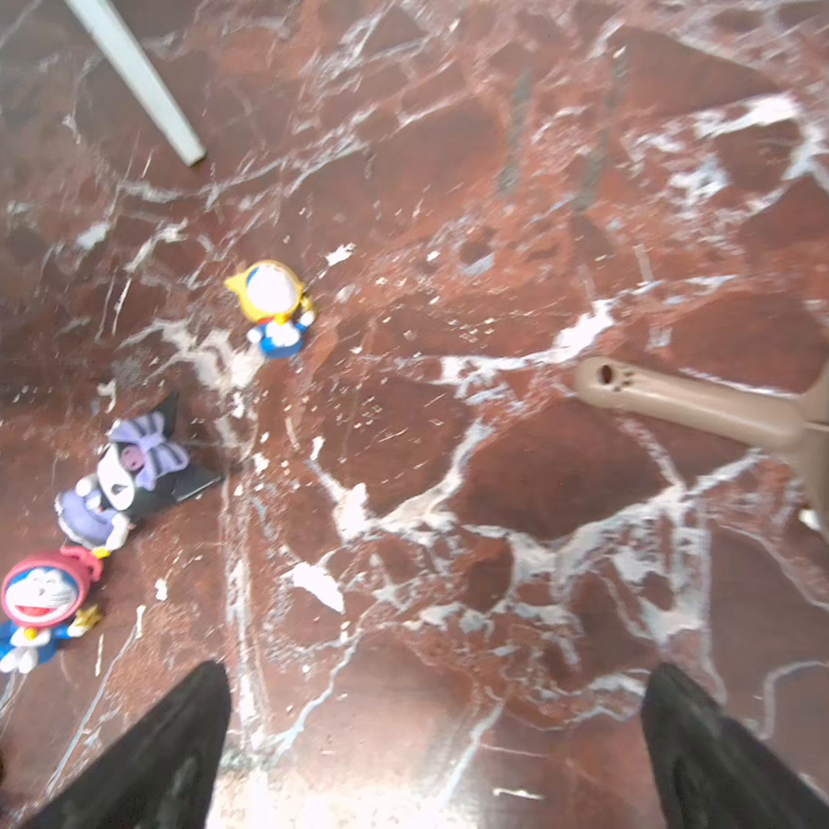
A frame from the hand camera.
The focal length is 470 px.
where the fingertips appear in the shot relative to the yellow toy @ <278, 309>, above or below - Below.
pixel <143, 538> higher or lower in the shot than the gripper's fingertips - Higher.
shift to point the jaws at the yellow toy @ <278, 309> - Left: 7.0 centimeters, then up: 3.0 centimeters.
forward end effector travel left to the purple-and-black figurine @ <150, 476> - 10.4 centimeters.
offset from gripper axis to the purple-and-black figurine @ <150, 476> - Left: 11.5 centimeters, then down: 2.1 centimeters.
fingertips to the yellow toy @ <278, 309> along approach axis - 16.1 centimeters.
